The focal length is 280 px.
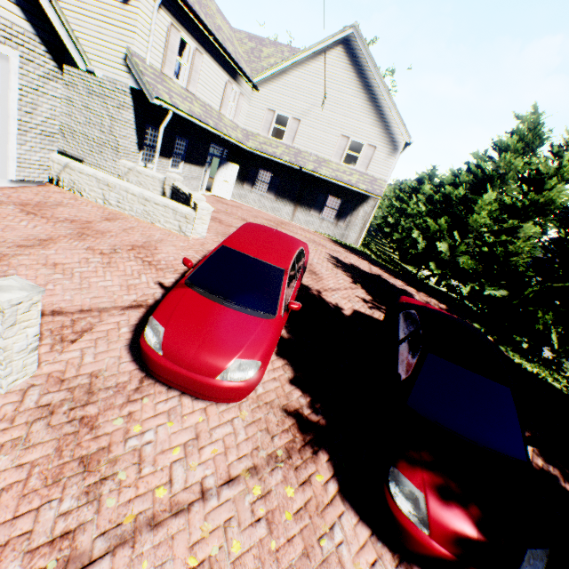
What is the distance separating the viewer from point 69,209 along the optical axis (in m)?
7.56

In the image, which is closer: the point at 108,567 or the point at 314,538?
the point at 108,567

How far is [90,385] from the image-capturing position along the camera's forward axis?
3883mm

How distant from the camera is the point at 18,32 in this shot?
21.5ft

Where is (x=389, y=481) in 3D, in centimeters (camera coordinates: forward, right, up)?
(329, 122, -228)

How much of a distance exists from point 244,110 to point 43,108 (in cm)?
1294

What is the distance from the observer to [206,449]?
3637 mm

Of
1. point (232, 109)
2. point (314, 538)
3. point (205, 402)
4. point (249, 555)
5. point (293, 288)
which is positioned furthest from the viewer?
point (232, 109)

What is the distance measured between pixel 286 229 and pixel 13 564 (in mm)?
13982

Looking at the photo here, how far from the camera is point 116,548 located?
2648mm

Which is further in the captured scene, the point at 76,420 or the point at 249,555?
the point at 76,420

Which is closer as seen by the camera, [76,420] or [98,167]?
[76,420]

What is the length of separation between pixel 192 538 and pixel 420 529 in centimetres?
238

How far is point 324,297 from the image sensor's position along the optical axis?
26.0 feet

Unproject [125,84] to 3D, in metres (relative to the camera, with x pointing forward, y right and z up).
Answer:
(9.74, -5.43, 6.87)

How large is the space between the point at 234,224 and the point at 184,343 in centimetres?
792

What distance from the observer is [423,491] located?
3.12 m

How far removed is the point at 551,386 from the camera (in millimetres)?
7824

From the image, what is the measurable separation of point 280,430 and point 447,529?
2.16 metres

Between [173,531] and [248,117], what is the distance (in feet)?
67.6

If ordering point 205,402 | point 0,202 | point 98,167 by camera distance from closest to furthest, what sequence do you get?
point 205,402, point 0,202, point 98,167

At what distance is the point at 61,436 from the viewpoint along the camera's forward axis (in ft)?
10.8

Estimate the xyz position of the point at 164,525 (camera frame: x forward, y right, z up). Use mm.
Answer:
(2891, -1215, -2453)
